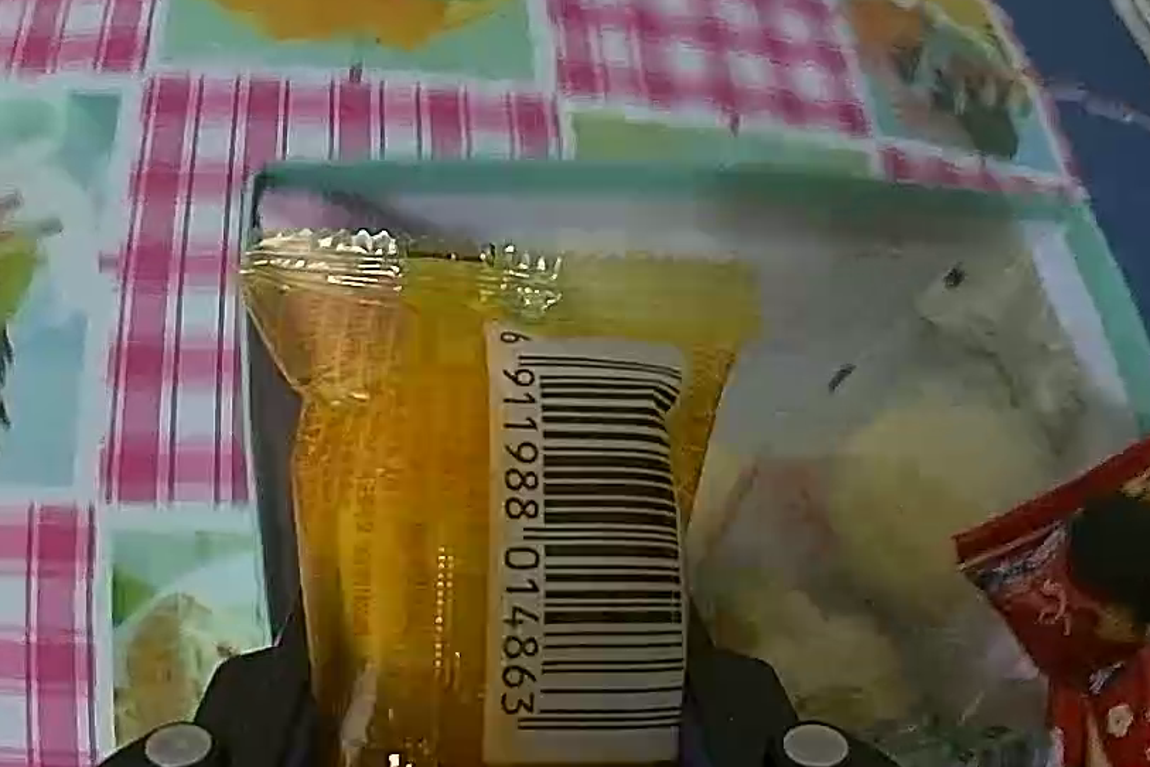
Operator: Do you know how wide the white label at (587, 562) is in centimeters? Round it.
Robot: 2
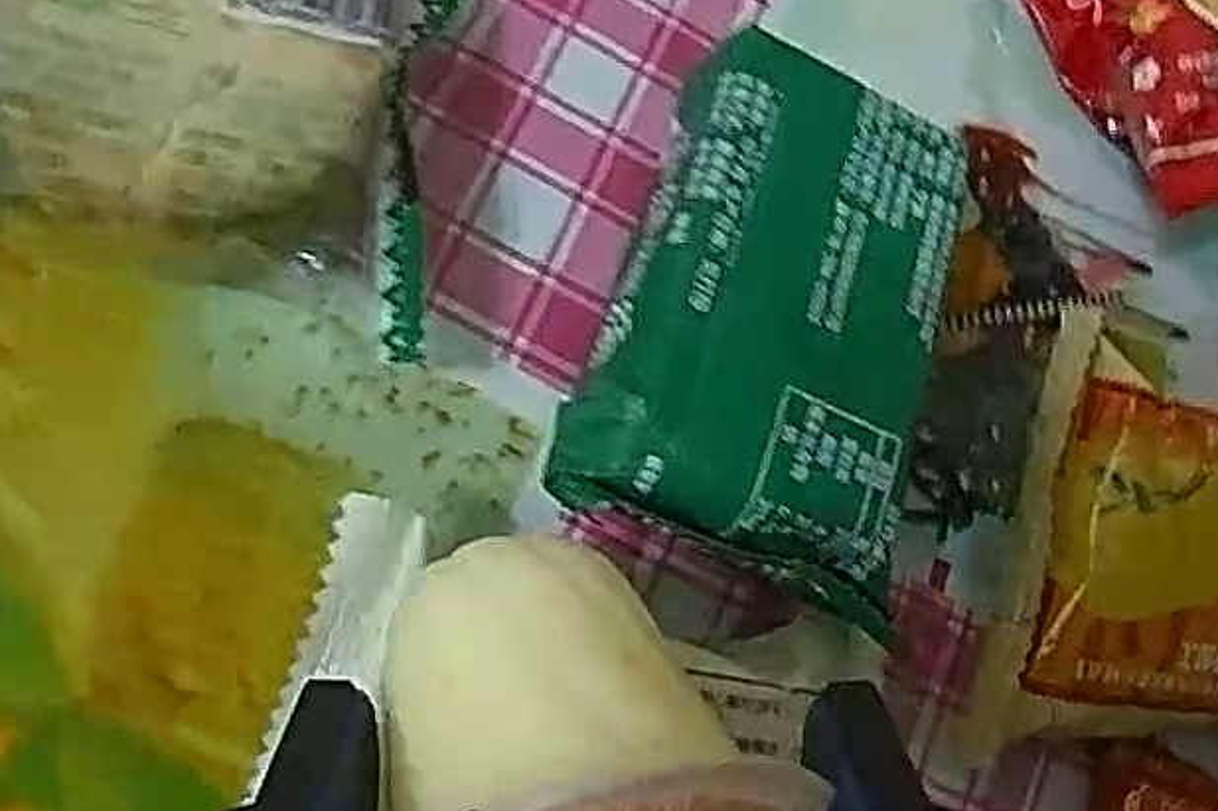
Operator: Do you know how wide the green packet at (755, 379) is in centimeters? Round it.
Robot: 4
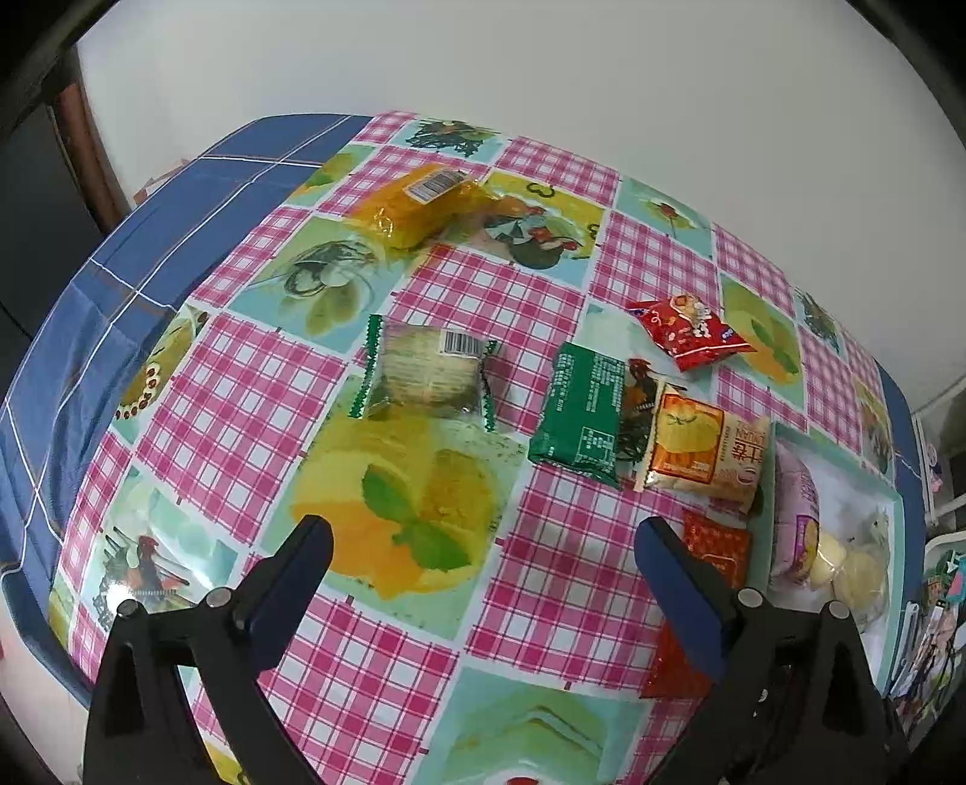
Operator: Do you know how wide the green pack is in centimeters? Round it.
Robot: 4
